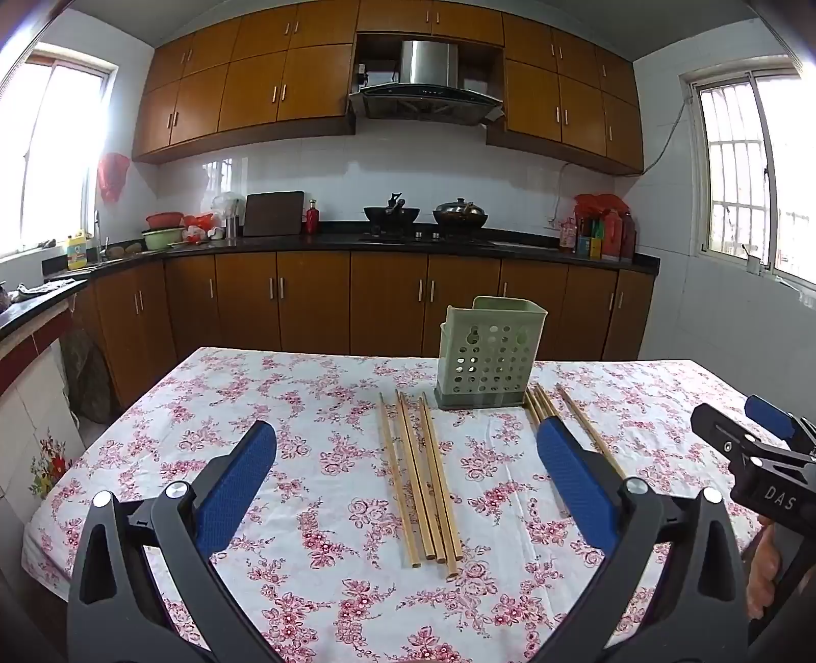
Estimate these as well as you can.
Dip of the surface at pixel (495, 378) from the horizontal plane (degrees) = 89
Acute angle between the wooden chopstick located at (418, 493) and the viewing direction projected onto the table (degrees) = 9
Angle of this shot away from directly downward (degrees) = 70
